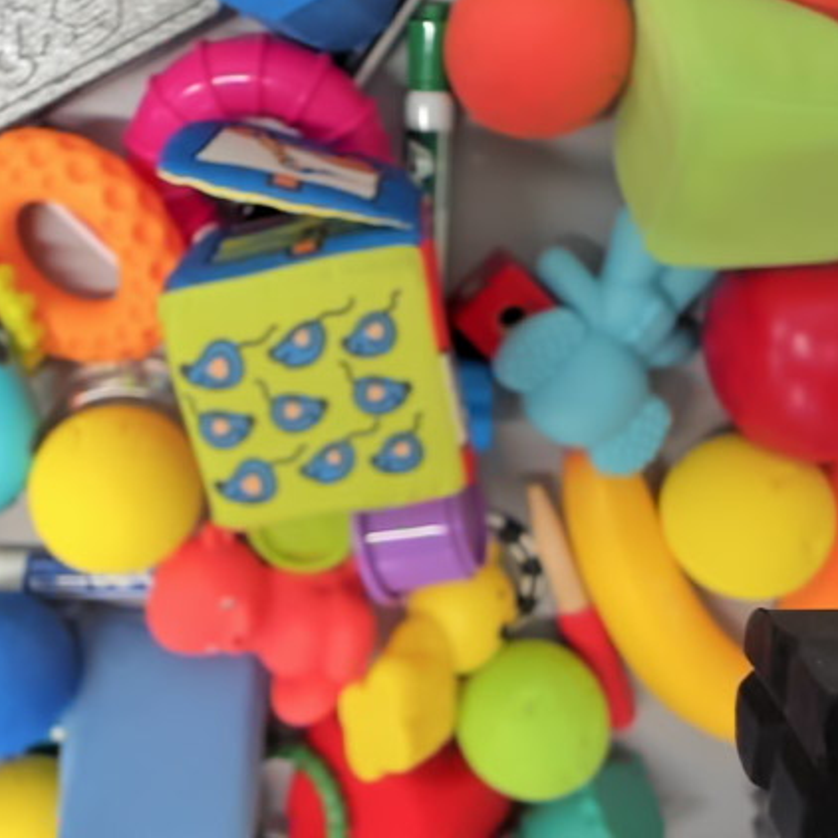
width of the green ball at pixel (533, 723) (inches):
2.4
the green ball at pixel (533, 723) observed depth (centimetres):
38.9
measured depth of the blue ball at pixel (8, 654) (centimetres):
37.5
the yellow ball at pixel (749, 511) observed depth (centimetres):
36.6
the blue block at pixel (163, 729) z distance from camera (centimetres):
39.7
